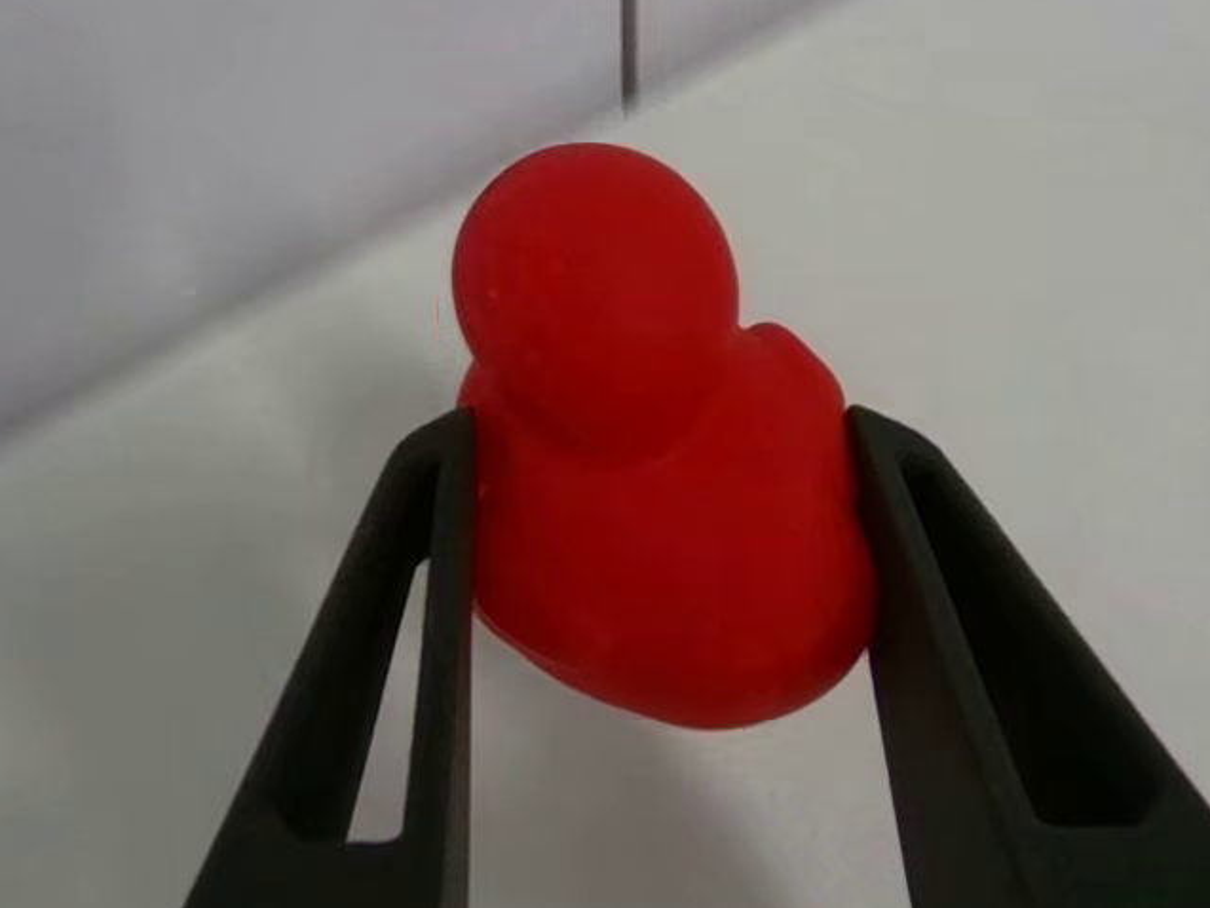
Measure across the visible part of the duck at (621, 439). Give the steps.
Actual span ≈ 3.7 cm
Endpoints: (478, 452), (848, 419)
Span in the image = √((848 − 478)² + (452 − 419)²) = 371 px
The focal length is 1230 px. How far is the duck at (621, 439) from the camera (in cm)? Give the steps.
Depth = focal length × actual span ÷ span in the image = 1230 × 3.7 ÷ 371 = 12.3 cm
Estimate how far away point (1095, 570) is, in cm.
19.7
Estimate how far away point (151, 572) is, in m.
0.207
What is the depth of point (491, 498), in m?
0.119
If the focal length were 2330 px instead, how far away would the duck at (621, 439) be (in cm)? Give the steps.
Depth = focal length × actual span ÷ span in the image = 2330 × 3.7 ÷ 371 = 23.2 cm
